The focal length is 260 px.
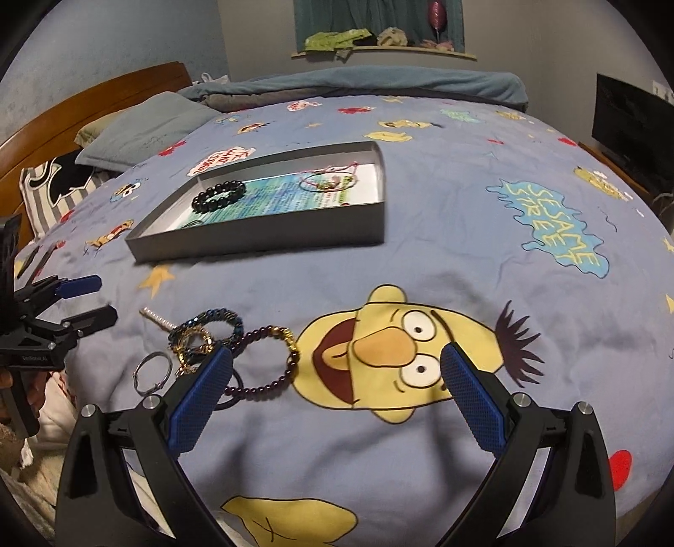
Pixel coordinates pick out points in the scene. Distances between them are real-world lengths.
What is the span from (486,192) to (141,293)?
40.1 centimetres

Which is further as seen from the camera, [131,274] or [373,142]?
[373,142]

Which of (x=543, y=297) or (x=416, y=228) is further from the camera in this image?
(x=416, y=228)

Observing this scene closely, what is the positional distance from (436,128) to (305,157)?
1.142 feet

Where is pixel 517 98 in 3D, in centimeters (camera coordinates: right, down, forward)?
(83.9, -81.2, 74.0)

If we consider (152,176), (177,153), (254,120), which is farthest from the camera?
(254,120)

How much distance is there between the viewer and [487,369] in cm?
13.0

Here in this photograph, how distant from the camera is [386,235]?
0.208 m

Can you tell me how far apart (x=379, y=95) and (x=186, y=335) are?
1224mm

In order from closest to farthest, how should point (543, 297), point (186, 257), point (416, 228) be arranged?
point (543, 297), point (416, 228), point (186, 257)

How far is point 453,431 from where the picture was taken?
0.367 ft

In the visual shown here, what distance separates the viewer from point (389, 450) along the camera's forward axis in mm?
112

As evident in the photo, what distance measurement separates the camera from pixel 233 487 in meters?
0.105

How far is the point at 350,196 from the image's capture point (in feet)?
0.884

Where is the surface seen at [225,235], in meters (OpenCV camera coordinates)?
(-0.095, -0.035, 0.211)

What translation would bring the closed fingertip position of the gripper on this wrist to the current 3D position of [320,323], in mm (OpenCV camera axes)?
(-10, -6, 36)

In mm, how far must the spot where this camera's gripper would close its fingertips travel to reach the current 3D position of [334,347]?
24

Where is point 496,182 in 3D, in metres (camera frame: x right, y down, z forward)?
(0.210, -0.120, 0.270)

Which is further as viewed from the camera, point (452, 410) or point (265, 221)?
point (265, 221)

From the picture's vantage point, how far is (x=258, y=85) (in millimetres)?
1032

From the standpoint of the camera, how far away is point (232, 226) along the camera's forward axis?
20.3 centimetres

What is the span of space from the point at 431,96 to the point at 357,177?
3.260 ft

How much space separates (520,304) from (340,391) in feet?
0.444

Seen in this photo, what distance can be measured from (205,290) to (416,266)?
0.568 ft

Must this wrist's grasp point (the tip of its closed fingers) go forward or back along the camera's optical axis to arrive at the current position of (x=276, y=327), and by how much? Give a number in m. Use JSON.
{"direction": "forward", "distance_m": 0.038}

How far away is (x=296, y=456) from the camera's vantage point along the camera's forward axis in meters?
0.117

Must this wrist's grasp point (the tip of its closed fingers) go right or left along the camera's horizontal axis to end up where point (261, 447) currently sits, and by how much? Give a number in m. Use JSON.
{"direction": "left", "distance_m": 0.043}
